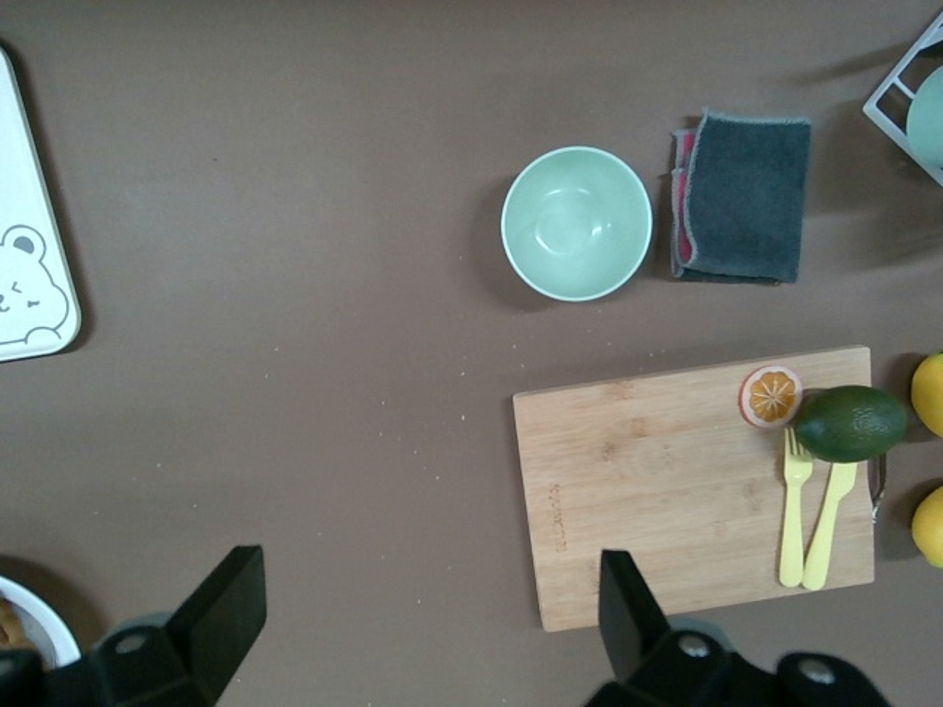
how far in front of the tool tip is the wooden cutting board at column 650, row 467, along the approach
(Unit: cm) Just the number.
34.8
How far the fingers are from the green bowl at column 578, row 209? (Unit: cm) Just the number.
37.7
Tell me the distance from the viewpoint to the orange slice. (Unit: cm) Just the number.
50.8
Looking at the image, how far left or right of the fingertips is the wooden cutting board? (Unit: cm) Just the number. Use signs: + is left.
-17.4
